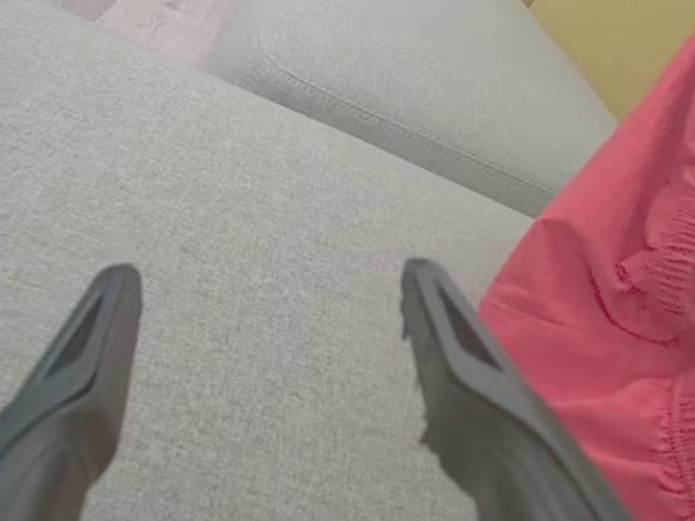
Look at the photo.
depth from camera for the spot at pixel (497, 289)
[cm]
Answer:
29 cm.
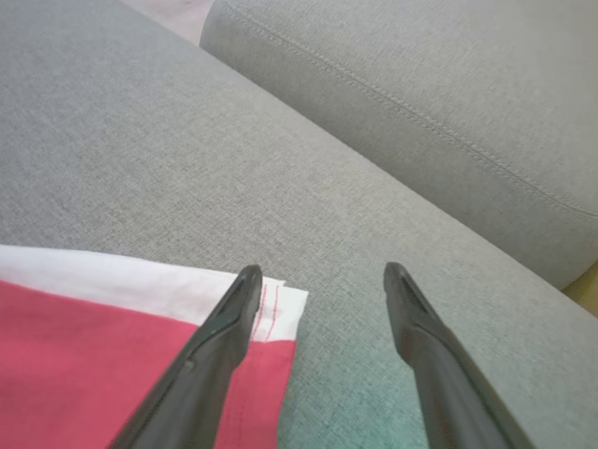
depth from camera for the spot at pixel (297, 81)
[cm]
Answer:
36 cm.
